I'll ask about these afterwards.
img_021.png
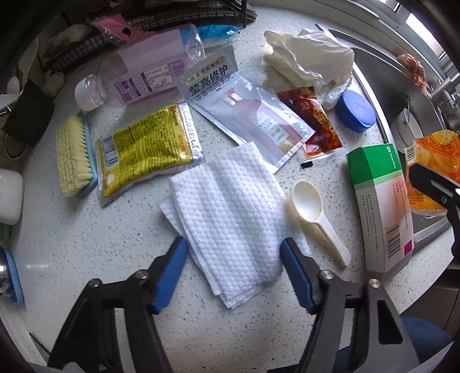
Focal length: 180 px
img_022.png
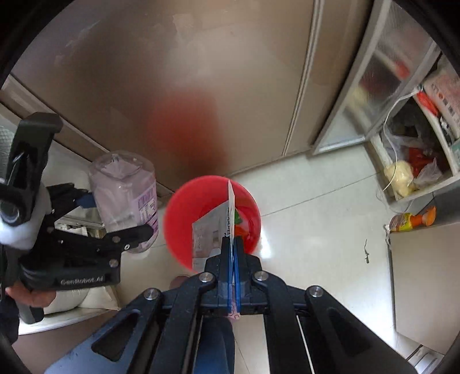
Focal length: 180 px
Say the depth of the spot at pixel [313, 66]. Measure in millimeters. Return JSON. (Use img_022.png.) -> {"estimate_mm": 207}
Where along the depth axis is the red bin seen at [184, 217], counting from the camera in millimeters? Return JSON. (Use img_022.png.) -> {"estimate_mm": 439}
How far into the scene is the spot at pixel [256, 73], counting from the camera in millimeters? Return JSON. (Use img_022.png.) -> {"estimate_mm": 211}
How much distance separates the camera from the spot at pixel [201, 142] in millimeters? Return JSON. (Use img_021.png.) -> {"estimate_mm": 134}
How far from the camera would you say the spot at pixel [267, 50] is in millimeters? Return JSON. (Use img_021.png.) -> {"estimate_mm": 161}
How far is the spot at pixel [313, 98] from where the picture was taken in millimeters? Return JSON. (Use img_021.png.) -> {"estimate_mm": 131}
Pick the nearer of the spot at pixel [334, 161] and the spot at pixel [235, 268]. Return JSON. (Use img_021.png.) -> {"estimate": "spot at pixel [235, 268]"}
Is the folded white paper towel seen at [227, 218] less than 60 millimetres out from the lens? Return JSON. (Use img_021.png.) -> {"estimate": false}
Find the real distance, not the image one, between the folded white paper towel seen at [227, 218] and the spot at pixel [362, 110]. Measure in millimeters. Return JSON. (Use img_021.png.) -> {"estimate_mm": 164}
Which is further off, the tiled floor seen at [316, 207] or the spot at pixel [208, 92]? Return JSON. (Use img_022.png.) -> {"estimate": "tiled floor seen at [316, 207]"}
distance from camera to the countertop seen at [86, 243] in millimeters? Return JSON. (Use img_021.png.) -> {"estimate_mm": 116}
